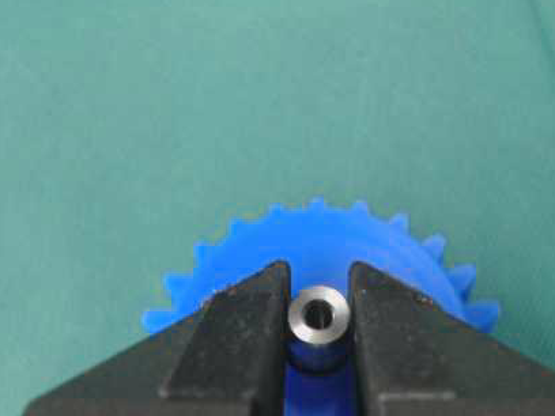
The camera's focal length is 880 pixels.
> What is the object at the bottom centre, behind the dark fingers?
It is a blue plastic gear.
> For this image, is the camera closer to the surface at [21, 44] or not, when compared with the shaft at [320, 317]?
no
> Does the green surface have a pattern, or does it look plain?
Plain, with no clear pattern
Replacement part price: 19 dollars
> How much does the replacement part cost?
19 dollars
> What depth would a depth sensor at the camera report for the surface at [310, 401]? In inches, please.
6.3 inches
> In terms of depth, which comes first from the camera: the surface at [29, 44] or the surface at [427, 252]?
the surface at [427, 252]
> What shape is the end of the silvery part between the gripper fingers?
Round, with a hole in the middle
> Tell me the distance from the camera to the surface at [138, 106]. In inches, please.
9.9 inches
